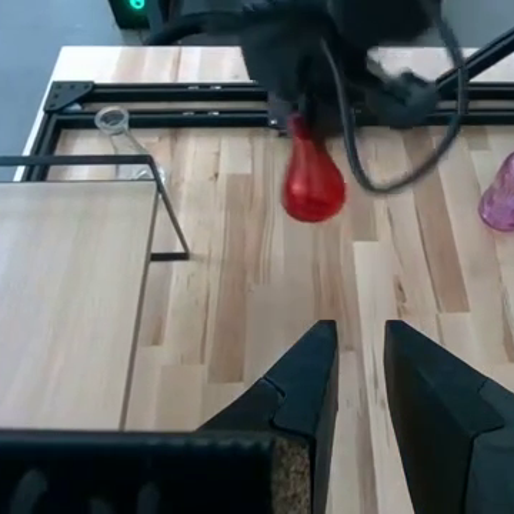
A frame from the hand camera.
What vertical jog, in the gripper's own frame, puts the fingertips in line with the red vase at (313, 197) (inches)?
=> Go 1.6 in down.
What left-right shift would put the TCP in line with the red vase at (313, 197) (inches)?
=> About 0.9 in to the left.
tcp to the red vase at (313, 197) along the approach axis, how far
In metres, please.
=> Looks like 0.345 m.
